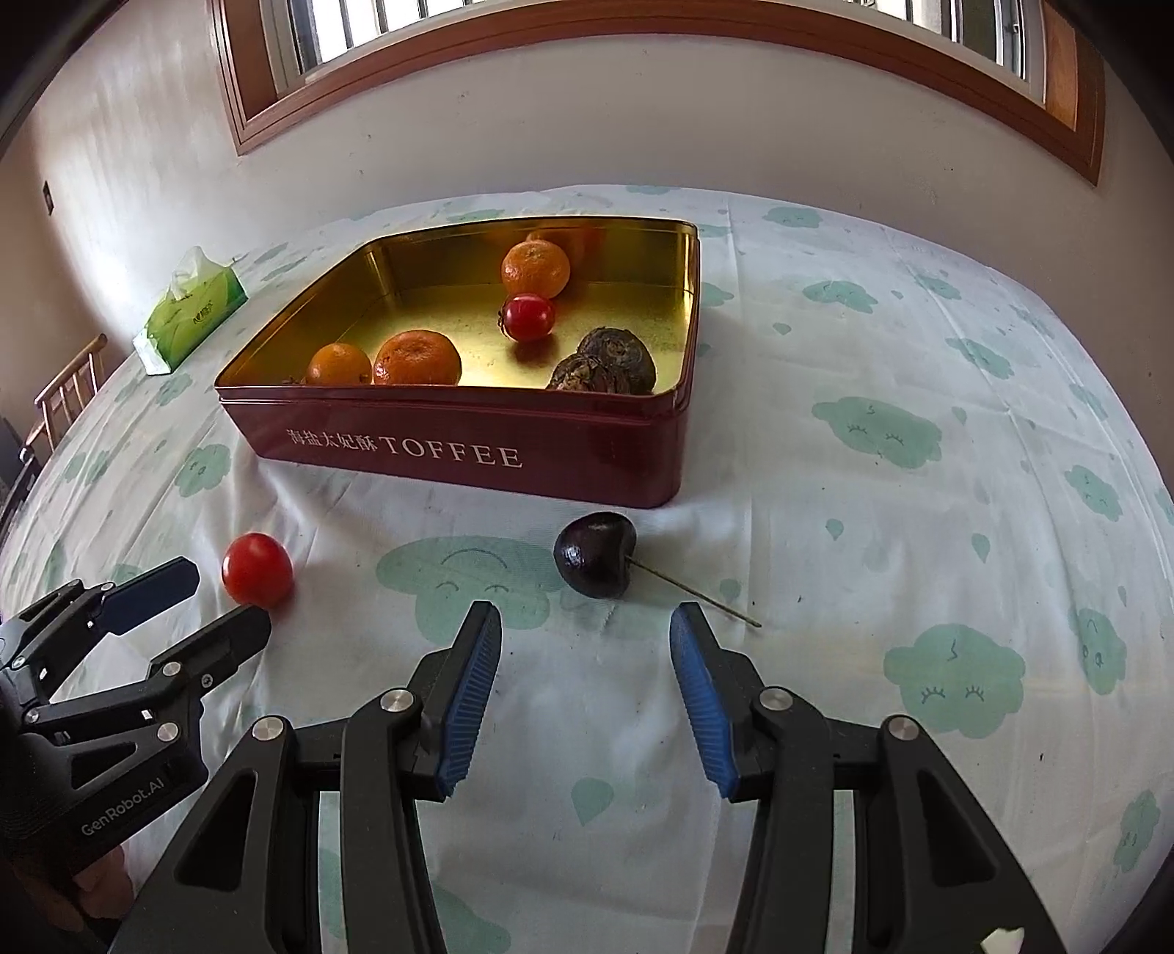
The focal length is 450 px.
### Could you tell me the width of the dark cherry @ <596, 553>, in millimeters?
24 mm.

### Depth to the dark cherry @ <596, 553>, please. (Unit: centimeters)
13.6 cm.

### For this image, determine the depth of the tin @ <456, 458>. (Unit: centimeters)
16.7 cm.

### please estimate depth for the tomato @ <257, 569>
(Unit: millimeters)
137 mm.

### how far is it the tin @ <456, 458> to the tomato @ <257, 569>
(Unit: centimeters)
9.1 cm.

